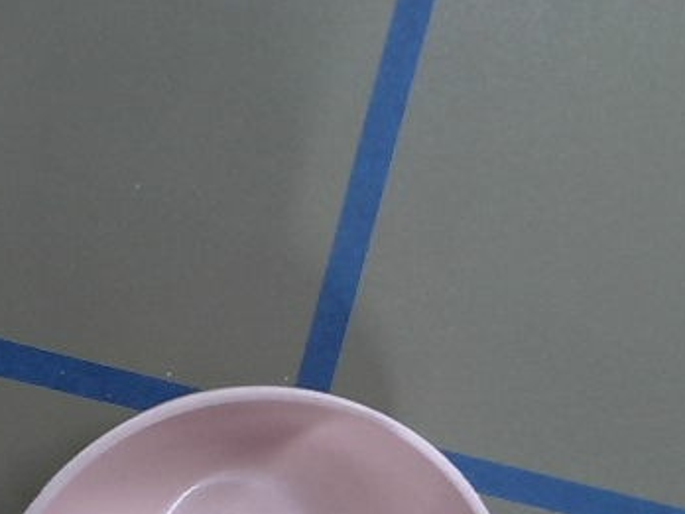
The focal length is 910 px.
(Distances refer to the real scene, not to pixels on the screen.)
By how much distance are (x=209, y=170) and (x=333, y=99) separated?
3.8 cm

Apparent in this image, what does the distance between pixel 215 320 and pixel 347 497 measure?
59 mm

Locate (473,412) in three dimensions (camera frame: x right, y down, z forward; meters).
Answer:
(0.037, 0.044, 0.262)

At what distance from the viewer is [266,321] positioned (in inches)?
9.79

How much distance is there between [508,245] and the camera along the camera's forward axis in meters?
0.261

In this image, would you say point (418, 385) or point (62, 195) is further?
point (418, 385)

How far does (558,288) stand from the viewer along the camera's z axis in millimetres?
264

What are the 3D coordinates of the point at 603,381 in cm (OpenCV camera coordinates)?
(7.5, 3.6, 26.9)

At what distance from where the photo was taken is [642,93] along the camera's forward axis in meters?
0.265

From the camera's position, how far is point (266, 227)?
0.810ft

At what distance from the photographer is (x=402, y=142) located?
0.830 ft

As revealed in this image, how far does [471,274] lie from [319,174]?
51mm

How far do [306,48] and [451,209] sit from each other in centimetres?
5.9

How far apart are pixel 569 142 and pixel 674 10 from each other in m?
0.045

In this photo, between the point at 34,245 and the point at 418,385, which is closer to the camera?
the point at 34,245

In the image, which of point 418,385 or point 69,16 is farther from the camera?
point 418,385

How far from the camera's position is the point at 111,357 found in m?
0.241

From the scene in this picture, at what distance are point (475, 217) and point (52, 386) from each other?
0.124 meters

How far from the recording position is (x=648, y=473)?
274 millimetres

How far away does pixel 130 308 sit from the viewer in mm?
241

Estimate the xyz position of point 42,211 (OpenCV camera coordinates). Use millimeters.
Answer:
(-79, -12, 235)
